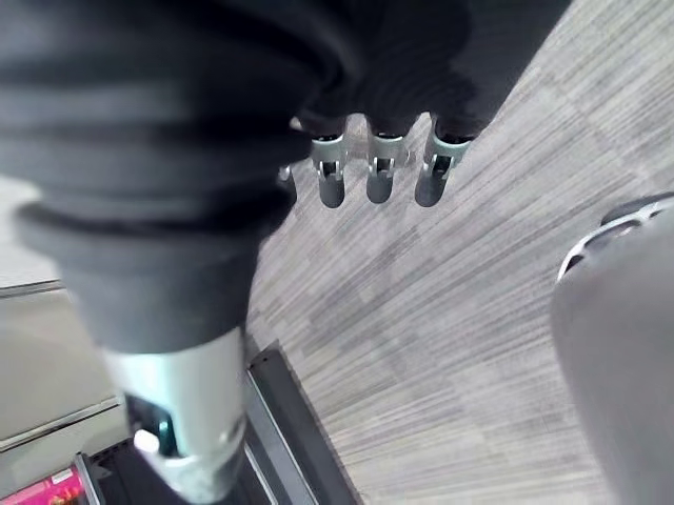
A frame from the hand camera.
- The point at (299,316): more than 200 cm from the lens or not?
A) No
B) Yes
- A)
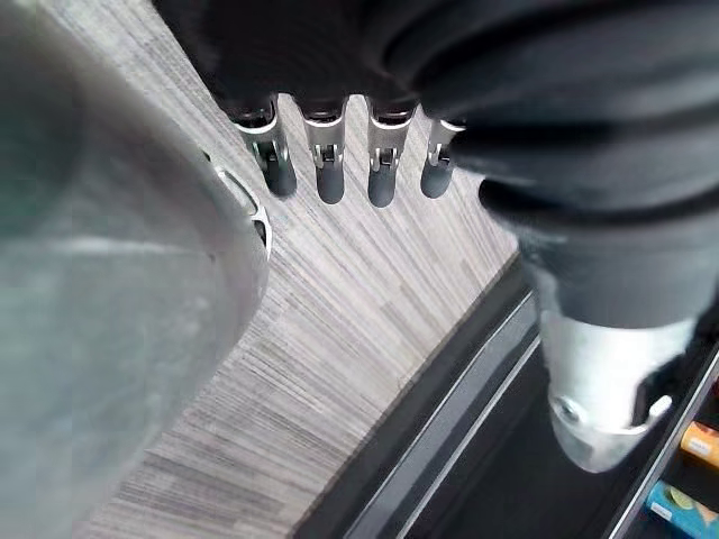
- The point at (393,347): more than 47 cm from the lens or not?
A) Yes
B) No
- A)
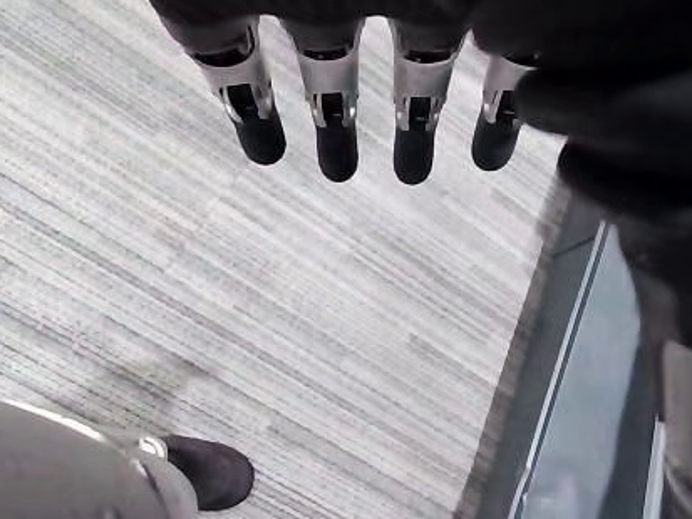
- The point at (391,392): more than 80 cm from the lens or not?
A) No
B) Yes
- A)
